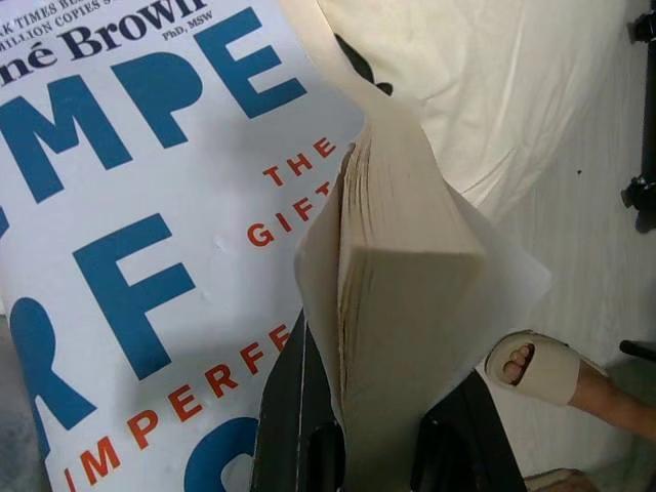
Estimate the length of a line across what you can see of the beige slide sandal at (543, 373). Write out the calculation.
Real span ≈ 10.8 cm
Endpoints: (535, 397), (556, 339)
Span in pixels = √((556 - 535)² + (397 - 339)²) = 62 px
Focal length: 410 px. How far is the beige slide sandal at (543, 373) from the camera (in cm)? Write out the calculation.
Depth = focal length × real span / span in pixels = 410 × 10.8 / 62 = 71.4 cm
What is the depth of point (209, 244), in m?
0.121
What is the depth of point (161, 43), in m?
0.142
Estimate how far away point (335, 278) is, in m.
0.065
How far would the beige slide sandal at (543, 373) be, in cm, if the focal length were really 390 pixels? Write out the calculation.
Depth = focal length × real span / span in pixels = 390 × 10.8 / 62 = 67.9 cm
